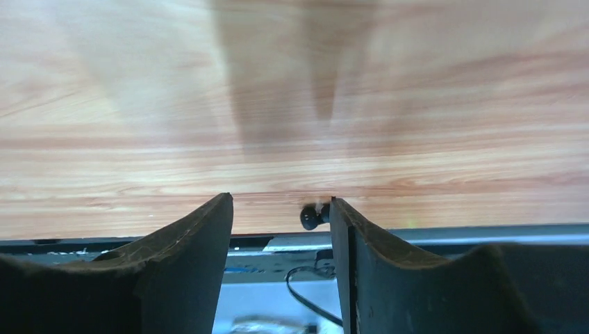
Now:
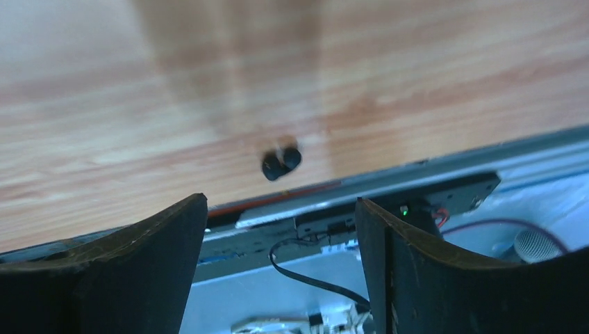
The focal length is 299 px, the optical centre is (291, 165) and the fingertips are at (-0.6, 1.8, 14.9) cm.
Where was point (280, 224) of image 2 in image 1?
[301, 253]
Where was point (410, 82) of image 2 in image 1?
[452, 172]
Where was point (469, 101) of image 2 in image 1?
[503, 191]
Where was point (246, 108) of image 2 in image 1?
[297, 172]
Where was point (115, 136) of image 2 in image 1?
[182, 178]
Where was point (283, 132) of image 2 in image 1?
[326, 193]
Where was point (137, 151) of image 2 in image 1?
[197, 189]
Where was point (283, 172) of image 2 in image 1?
[317, 221]
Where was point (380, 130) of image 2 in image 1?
[414, 201]
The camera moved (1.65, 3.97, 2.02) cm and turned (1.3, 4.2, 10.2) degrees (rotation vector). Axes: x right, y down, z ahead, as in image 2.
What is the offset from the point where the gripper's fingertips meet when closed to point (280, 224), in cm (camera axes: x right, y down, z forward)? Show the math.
Same point in image 1: (301, 253)
Lens distortion: small
With the camera's turn undone = (301, 253) rotated by (-1.3, -4.2, -10.2) degrees = (295, 259)
Shift in y = 259 − 224 = 35 px
Pixels from centre = 259 − 165 = 94 px
Depth = (focal length × move down − pixels from centre × move ahead) / shift = (299 × 3.97 − 94 × 2.02) / 35 = (1187.03 − 189.88) / 35 = 997.15 / 35 = 28.5 cm
Right of the camera = (x − centre x) × depth / focal length = (280 − 291) × 28.5 / 299 = -1.0 cm
Down from the camera = (y − centre y) × depth / focal length = (224 − 165) × 28.5 / 299 = 5.6 cm
Offset = (right, down, depth) − fingertips = (-1.0, 5.6, 28.5) − (-0.6, 1.8, 14.9) = (-0.4, 3.8, 13.6) cm
Between the fingers? no
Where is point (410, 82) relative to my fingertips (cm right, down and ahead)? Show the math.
Same point in image 1: (452, 172)
Lens distortion: small
With the camera's turn undone = (452, 172) rotated by (-1.3, -4.2, -10.2) degrees = (424, 153)
Shift in y = 153 − 82 = 71 px
Pixels from centre = 153 − 165 = -12 px
Depth = (focal length × move down − pixels from centre × move ahead) / shift = (299 × 3.97 − (-12) × 2.02) / 71 = (1187.03 − (-24.24)) / 71 = 1211.27 / 71 = 17.1 cm
Right of the camera = (x − centre x) × depth / focal length = (410 − 291) × 17.1 / 299 = 6.8 cm
Down from the camera = (y − centre y) × depth / focal length = (82 − 165) × 17.1 / 299 = -4.7 cm
Offset = (right, down, depth) − fingertips = (6.8, -4.7, 17.1) − (-0.6, 1.8, 14.9) = (7.4, -6.5, 2.2) cm
Between the fingers? no
